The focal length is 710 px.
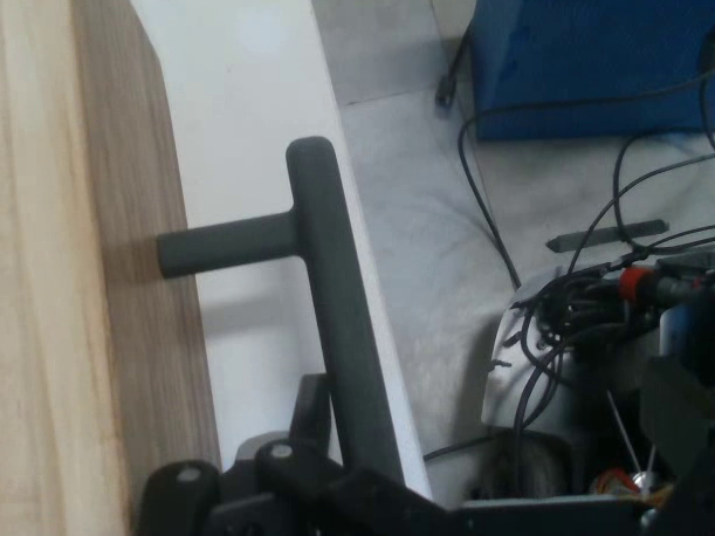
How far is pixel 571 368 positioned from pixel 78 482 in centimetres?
56.7

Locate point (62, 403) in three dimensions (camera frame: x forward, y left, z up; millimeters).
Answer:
(118, 49, -22)

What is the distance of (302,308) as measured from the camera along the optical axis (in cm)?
26.8

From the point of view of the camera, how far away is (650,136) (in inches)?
35.11

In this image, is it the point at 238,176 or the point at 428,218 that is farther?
the point at 428,218

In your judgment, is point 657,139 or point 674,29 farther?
point 657,139

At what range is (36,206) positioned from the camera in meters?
0.13

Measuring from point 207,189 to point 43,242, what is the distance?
0.523 ft

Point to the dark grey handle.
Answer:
[331,306]

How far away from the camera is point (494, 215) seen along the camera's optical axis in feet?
2.83

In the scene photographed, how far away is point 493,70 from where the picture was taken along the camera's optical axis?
0.79m

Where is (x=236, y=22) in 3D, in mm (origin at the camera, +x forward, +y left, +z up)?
(302, 51, 104)

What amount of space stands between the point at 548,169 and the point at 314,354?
2.238 ft

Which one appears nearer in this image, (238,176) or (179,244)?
(179,244)

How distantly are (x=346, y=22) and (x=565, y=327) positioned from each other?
0.52 meters

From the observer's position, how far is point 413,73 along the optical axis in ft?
3.00

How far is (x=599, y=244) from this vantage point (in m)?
0.85

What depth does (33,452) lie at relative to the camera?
11.6 centimetres
